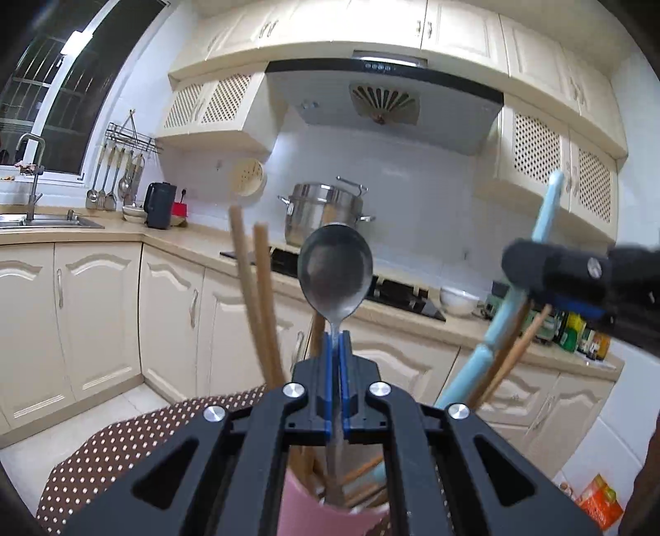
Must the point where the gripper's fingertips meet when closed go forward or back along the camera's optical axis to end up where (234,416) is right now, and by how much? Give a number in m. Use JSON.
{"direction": "back", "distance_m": 0.061}

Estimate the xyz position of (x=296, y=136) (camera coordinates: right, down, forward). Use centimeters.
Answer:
(-19.7, -77.5, 124.9)

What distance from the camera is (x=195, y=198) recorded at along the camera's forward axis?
4.730 ft

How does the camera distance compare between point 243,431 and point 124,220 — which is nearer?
point 243,431

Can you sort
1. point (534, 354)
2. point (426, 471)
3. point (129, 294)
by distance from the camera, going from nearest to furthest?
point (426, 471) < point (534, 354) < point (129, 294)

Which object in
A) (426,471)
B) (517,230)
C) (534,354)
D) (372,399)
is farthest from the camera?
(517,230)

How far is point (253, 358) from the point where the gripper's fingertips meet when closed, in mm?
705

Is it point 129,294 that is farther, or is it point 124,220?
point 124,220

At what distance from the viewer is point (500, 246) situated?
1.03 metres

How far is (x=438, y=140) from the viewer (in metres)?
1.03

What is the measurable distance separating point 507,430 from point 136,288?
152.7cm

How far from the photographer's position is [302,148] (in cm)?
124.6

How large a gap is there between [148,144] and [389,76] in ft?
4.68

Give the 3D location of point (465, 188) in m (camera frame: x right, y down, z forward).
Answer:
(0.644, -0.423, 1.058)

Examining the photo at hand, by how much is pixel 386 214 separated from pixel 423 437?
1.19m

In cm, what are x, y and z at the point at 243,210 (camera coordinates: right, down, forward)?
(-50.9, -37.6, 136.2)

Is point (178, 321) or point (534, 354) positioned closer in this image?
point (534, 354)

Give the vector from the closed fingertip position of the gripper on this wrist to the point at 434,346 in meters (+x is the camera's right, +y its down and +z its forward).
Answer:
(0.270, 0.150, 0.480)

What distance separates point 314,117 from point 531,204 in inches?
44.65

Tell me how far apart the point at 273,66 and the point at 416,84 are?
0.55m

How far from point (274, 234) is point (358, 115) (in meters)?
0.76

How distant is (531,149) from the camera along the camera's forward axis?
0.69 metres

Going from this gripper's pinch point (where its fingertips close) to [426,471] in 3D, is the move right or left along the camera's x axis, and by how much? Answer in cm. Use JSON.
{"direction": "right", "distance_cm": 2.3}

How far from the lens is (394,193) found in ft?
3.79

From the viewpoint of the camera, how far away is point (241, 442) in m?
0.06

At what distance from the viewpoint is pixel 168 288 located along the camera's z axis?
823 mm

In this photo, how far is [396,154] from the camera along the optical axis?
1.13 metres
